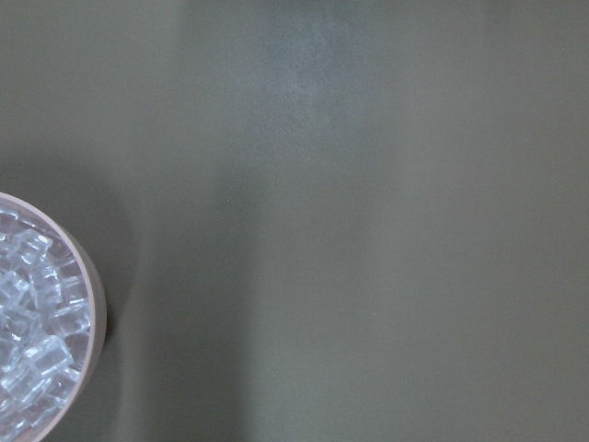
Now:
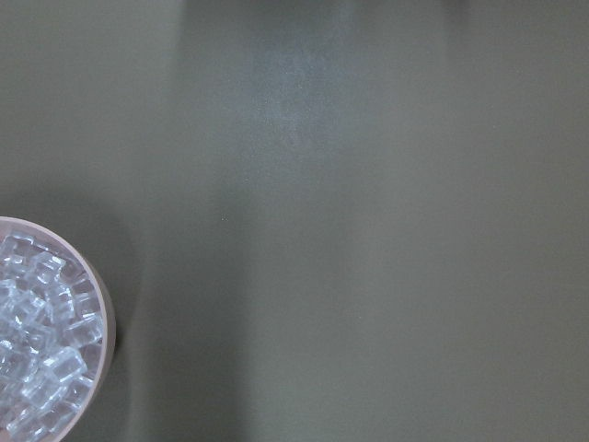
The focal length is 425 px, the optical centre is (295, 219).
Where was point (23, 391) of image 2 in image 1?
[3, 382]
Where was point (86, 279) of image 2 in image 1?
[75, 261]
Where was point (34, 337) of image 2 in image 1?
[16, 323]
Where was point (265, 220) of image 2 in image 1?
[275, 203]
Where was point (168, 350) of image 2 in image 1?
[164, 340]
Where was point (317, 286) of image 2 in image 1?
[328, 278]
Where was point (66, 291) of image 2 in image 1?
[53, 273]
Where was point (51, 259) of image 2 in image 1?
[37, 237]
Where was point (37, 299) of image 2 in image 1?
[20, 281]
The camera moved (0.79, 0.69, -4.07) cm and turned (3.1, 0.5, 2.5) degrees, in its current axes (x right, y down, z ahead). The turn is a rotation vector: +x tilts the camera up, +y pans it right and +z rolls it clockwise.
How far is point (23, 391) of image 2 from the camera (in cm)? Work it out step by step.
Match in image 1: (3, 382)
Lens distortion: small
Without the rotation = (3, 382) rotated by (-3.1, -0.5, -2.5) degrees = (-1, 423)
Parallax in y = 423 - 391 = 32 px
Pixels from centre = 423 - 219 = 204 px
Depth = (focal length * move down - pixels from centre * move ahead) / parallax = (425 * 0.69 - 204 * (-4.07)) / 32 = (293.25 - (-830.28)) / 32 = 1123.53 / 32 = 35.1 cm
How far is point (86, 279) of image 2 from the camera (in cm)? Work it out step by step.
Match in image 1: (75, 261)
Lens distortion: small
Without the rotation = (75, 261) rotated by (-3.1, -0.5, -2.5) degrees = (71, 294)
Parallax in x = 71 - 86 = -15 px
Pixels from centre = 71 - 295 = -224 px
Depth = (focal length * move right - pixels from centre * move ahead) / parallax = (425 * 0.79 - (-224) * (-4.07)) / (-15) = (335.75 - 911.68) / (-15) = -575.93 / (-15) = 38.4 cm
